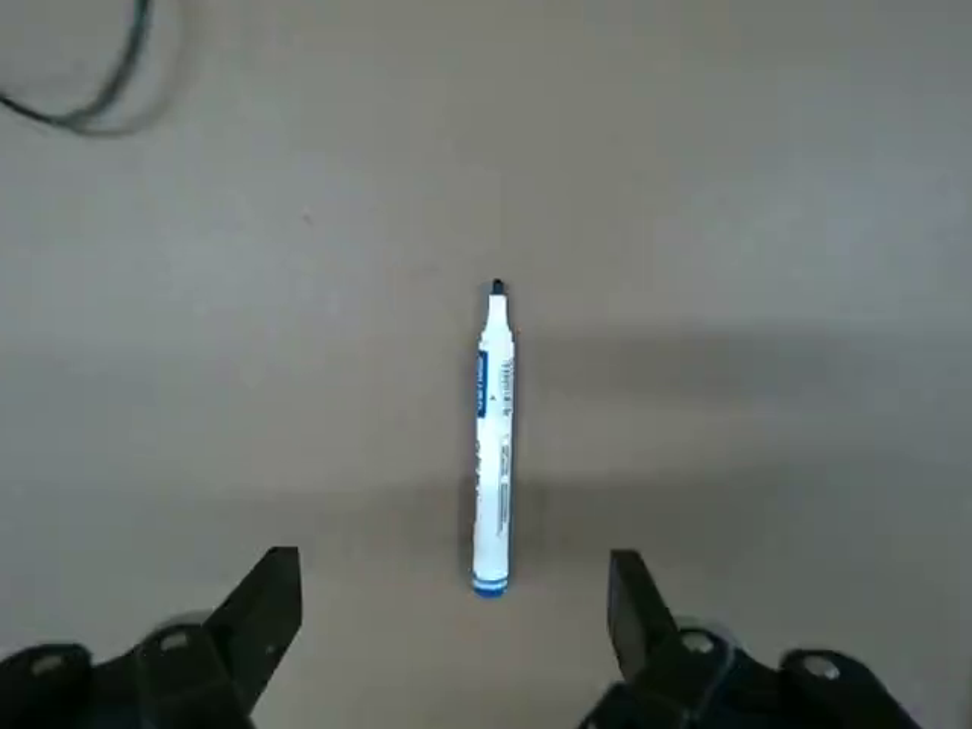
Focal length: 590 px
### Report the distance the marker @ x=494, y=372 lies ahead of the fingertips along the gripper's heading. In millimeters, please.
102 mm in the pointing direction.

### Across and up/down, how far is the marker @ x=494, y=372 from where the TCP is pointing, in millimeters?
9 mm right and 38 mm up to line up with the marker @ x=494, y=372.

